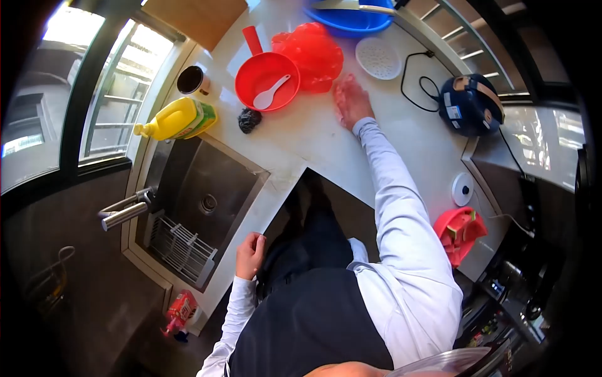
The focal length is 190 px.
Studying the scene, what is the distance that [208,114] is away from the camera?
476 mm

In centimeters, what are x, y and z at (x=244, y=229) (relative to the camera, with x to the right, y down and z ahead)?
(-17.9, 12.7, 65.3)

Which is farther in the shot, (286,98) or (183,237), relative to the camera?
(183,237)

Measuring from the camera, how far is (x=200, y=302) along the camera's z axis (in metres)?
0.794

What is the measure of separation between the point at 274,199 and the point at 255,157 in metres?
0.150

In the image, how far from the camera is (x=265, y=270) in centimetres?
62.9

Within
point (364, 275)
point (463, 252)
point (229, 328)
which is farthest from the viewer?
point (463, 252)

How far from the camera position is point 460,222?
0.518 meters

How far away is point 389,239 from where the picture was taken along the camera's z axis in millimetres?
317

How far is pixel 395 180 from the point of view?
378mm

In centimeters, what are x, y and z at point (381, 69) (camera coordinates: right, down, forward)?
(29.3, -42.5, 51.6)

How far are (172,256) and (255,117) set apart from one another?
76.7 centimetres

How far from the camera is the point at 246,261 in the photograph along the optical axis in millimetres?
465

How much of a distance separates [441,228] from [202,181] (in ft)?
3.446

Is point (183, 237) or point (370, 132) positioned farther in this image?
point (183, 237)

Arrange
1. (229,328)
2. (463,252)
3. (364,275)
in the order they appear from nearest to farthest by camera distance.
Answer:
1. (364,275)
2. (229,328)
3. (463,252)

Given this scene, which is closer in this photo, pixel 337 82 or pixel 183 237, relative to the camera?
pixel 337 82

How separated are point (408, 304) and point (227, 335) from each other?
0.441 m

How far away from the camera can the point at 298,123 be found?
0.582m

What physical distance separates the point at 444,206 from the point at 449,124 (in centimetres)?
33.4

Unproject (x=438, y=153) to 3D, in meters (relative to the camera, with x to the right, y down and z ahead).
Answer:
(0.544, -0.151, 0.578)

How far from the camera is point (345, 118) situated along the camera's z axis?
539 millimetres

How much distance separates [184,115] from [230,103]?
0.776 feet
